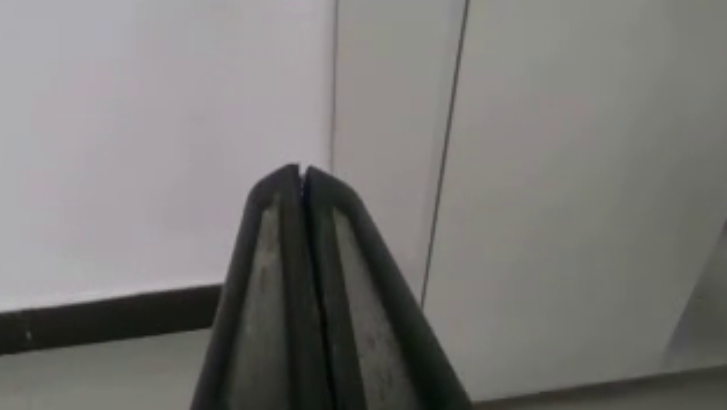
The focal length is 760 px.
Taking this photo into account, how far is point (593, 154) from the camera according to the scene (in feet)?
1.72

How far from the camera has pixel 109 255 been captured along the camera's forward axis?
29.90 inches

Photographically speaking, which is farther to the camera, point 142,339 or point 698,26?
point 142,339

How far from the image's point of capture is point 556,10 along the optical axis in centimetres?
44.7

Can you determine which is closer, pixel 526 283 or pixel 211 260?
pixel 526 283

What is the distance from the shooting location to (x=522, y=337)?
63.0 cm

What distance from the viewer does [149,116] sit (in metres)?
0.68

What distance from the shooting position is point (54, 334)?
0.79 m

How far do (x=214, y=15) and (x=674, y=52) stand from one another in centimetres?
35.8

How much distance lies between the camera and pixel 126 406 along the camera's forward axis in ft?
2.51

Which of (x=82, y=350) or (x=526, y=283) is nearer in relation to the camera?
(x=526, y=283)

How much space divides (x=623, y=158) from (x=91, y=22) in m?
0.43

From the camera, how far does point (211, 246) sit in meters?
0.79

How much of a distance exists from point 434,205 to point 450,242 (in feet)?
0.12

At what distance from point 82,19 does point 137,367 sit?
384mm

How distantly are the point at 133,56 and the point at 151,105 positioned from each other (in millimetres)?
50

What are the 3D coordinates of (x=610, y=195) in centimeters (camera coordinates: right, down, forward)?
(16.5, -0.6, 55.5)

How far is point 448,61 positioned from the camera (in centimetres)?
44.8

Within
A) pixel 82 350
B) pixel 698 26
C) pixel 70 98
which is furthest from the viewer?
pixel 82 350

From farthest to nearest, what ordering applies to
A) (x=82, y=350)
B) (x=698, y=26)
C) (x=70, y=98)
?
(x=82, y=350) → (x=70, y=98) → (x=698, y=26)

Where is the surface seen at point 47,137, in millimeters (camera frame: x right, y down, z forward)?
(-293, -63, 664)

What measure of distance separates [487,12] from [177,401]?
1.737ft

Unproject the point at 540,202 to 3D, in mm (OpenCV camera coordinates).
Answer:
(116, -1, 539)
